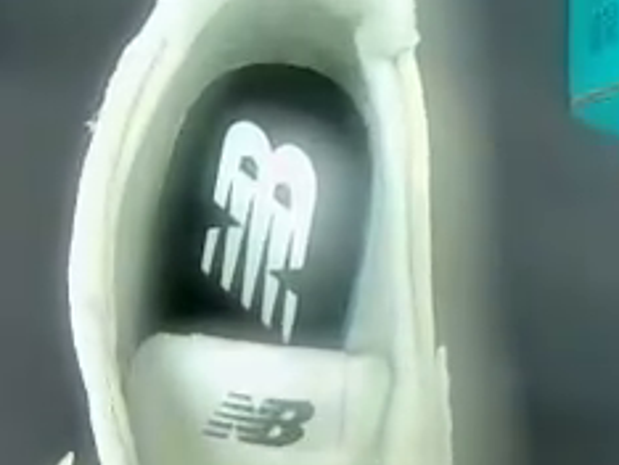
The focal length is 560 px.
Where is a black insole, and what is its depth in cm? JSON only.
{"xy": [268, 178], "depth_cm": 15.3}
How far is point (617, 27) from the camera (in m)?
0.17
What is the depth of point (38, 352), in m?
0.19
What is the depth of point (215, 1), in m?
0.10
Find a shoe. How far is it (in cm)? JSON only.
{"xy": [263, 360], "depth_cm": 12.0}
